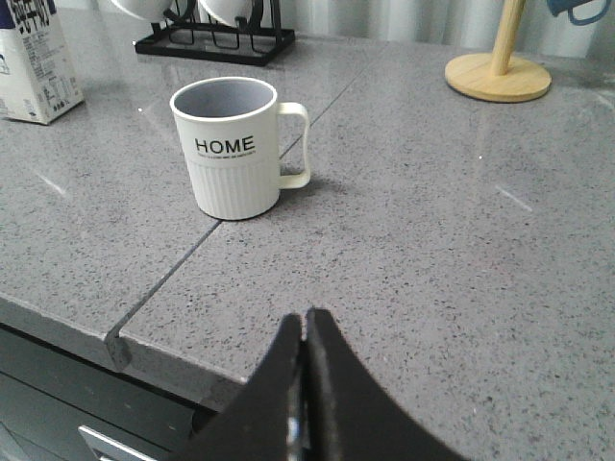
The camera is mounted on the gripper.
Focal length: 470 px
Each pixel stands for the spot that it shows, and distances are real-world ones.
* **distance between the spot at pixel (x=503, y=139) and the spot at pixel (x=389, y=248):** 21.9cm
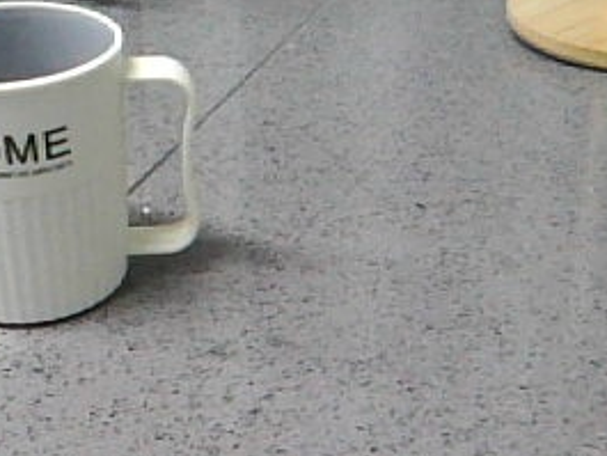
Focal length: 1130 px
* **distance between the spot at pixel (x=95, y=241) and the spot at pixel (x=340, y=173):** 15.0cm
